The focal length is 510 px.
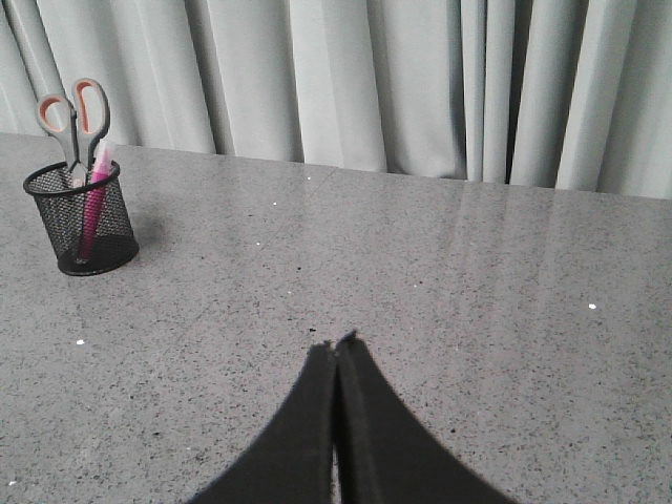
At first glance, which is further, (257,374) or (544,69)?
(544,69)

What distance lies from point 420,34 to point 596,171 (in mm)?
287

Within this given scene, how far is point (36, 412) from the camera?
1.244ft

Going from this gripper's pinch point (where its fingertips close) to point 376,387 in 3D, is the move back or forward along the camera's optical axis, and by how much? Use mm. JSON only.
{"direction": "back", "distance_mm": 27}

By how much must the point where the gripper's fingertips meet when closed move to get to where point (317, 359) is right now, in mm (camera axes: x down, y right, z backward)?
(-8, -5, 16)

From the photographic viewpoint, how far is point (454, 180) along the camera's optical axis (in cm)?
70.5

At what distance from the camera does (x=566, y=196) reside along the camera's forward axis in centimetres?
64.7

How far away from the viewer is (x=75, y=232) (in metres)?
0.517

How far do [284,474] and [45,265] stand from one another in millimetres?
580

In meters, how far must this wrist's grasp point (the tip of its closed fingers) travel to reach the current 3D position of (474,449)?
0.258

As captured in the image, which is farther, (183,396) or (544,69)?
(544,69)

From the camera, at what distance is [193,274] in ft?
1.741

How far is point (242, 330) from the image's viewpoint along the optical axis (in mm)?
450

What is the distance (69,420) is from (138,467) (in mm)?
74

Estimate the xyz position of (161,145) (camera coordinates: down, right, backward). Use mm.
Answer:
(-163, -305, -879)

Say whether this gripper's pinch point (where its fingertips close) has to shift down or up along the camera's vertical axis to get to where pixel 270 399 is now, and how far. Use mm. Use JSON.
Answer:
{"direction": "down", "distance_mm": 85}

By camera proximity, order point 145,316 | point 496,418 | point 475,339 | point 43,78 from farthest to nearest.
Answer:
point 43,78
point 145,316
point 475,339
point 496,418

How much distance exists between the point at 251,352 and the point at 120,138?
0.624 metres

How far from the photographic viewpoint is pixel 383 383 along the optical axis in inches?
3.61

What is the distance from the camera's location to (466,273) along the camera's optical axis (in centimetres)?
51.2

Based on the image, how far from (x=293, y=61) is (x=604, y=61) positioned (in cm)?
40.8

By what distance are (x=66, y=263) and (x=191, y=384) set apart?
0.232 meters

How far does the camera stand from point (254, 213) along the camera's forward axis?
64.4cm

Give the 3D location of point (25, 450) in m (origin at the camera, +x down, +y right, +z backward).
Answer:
(0.142, -0.213, -0.350)

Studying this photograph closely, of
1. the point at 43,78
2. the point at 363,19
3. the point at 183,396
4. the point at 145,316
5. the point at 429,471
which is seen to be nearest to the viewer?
the point at 429,471

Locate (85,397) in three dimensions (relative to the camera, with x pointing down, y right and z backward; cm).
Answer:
(11.8, -19.2, -39.0)
